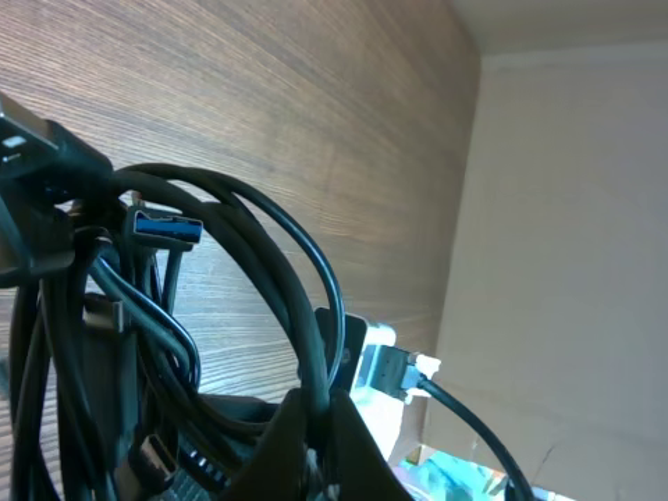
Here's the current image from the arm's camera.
Where along the depth axis is the spot at pixel <464, 306>, counting from the camera?
around 889 millimeters
I'd like the distance from the camera to the spot at pixel <604, 340>.
around 775 millimeters
Which is at less depth: the spot at pixel <356, 423> or the spot at pixel <7, 46>?
the spot at pixel <356, 423>
What depth does the camera see the spot at pixel <596, 42> at?
around 787 millimeters
depth from camera for the spot at pixel <390, 173>
around 623 millimeters
Based on this photo, what's the distance between the spot at pixel <464, 306> and the spot at pixel <7, 46>?
around 812 millimeters
How far is the spot at pixel <425, 209> from where the picture was taken?
around 748 millimeters
